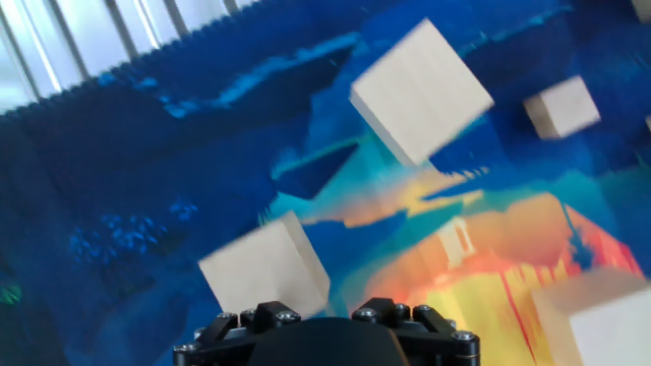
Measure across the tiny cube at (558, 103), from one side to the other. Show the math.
Real size ~ 3.2 cm
Edges: (551, 88), (573, 132)
Apparent size = sqrt((573 - 551)**2 + (132 - 88)**2) = 49 px
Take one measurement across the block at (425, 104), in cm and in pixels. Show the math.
Real size ~ 6.4 cm
Edges: (384, 54), (453, 138)
Apparent size = sqrt((453 - 384)**2 + (138 - 54)**2) = 109 px
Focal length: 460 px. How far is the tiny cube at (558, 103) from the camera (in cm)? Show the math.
Depth = focal length * real size / apparent size = 460 * 3.2 / 49 = 30.0 cm
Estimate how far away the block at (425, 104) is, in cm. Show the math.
Depth = focal length * real size / apparent size = 460 * 6.4 / 109 = 27.0 cm
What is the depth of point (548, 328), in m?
0.327
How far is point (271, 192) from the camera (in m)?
0.340
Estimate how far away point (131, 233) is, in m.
0.345
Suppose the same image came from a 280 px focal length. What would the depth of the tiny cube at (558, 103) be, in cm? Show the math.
Depth = focal length * real size / apparent size = 280 * 3.2 / 49 = 18.3 cm
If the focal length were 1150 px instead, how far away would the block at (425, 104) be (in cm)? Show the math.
Depth = focal length * real size / apparent size = 1150 * 6.4 / 109 = 67.5 cm
